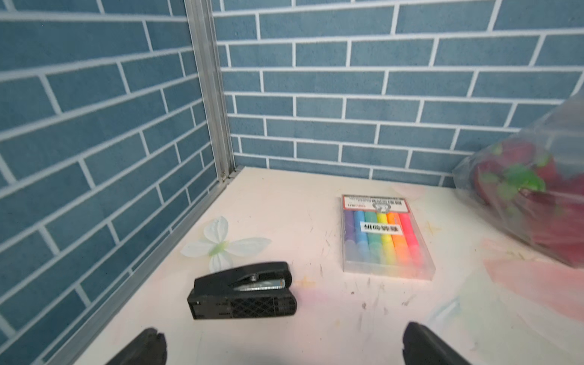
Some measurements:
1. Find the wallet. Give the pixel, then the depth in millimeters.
Not in frame.
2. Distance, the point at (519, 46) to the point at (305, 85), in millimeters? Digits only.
304
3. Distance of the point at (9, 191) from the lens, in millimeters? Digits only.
230
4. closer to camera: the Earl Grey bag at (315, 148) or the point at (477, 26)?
Not in view.
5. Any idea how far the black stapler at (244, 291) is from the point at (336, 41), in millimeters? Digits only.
376
